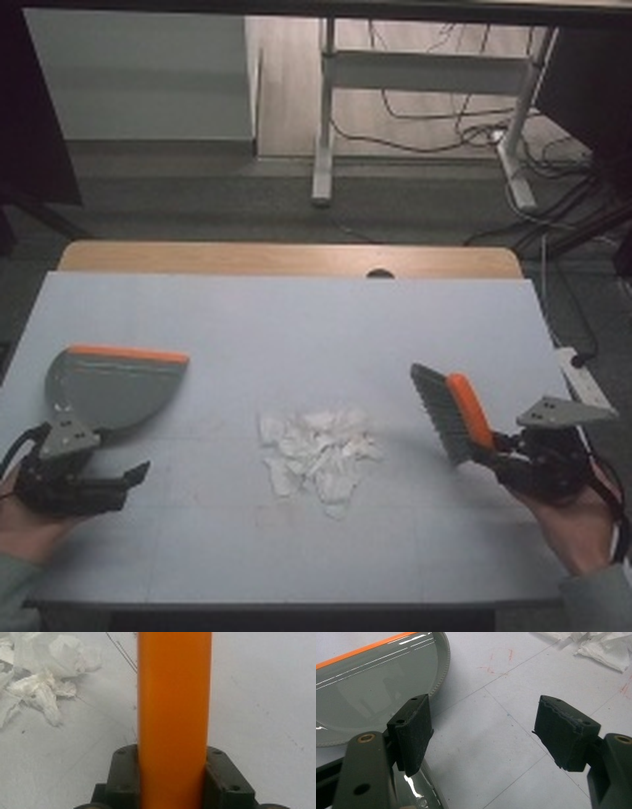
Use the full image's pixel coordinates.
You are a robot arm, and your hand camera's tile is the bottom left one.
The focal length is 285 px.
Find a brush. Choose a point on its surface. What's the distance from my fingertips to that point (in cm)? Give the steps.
Where the fingertips would meet: pixel (164, 769), depth: about 11.2 cm
Brush: pixel (174, 700), depth: about 8.4 cm
Ahead = object depth - fingertip depth = 8.4 - 11.2 = -2.8 cm
Right of the fingertips: about 0.1 cm
Down from the fingertips: about -2.2 cm
Distance = sqrt(ahead^2 + right^2 + down^2) = sqrt((-2.8)^2 + 0.1^2 + (-2.2)^2) = 3.6 cm
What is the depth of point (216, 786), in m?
0.080
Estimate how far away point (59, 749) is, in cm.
19.4
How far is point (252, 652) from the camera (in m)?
0.235
